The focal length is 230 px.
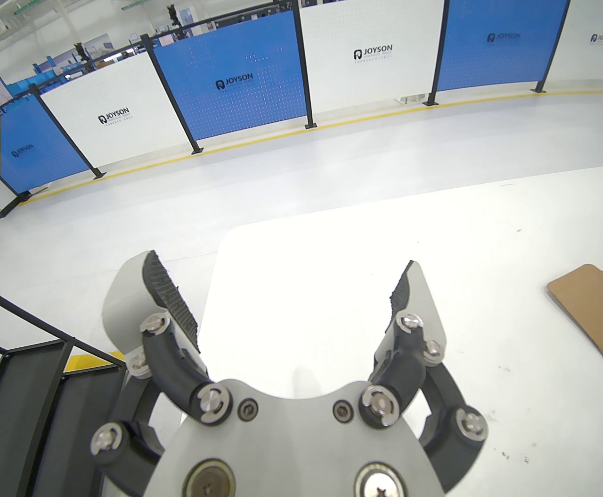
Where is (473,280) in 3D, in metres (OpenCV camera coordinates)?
(0.270, 0.038, 0.328)

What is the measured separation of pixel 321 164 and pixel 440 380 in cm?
213.1

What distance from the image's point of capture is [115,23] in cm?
219.2

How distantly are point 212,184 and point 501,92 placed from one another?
349.6 cm

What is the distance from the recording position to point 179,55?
2.09 metres

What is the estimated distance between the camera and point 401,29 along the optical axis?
2045 mm

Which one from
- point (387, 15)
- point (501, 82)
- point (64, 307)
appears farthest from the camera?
point (501, 82)

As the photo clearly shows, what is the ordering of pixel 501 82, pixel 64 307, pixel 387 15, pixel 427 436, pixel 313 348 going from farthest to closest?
pixel 501 82 > pixel 387 15 > pixel 64 307 > pixel 313 348 > pixel 427 436

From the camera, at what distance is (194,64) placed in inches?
84.91

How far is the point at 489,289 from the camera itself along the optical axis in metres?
0.31

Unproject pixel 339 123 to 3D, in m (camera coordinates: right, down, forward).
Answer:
(0.527, -1.513, 2.557)

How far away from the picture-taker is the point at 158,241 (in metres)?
1.75

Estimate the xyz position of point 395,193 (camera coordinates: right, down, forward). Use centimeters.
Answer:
(71.6, -43.1, 157.7)

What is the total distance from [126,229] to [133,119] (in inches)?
54.65

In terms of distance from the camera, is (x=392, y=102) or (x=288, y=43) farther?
(x=392, y=102)

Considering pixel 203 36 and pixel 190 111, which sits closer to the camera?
pixel 203 36

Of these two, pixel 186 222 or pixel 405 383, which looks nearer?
pixel 405 383

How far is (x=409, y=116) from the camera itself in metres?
2.37

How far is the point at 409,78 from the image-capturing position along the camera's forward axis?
235.8cm

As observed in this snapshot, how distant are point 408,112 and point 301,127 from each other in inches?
47.70

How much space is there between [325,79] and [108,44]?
253.6 cm

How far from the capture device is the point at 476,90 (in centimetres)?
246.2

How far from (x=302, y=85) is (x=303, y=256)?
2677 millimetres
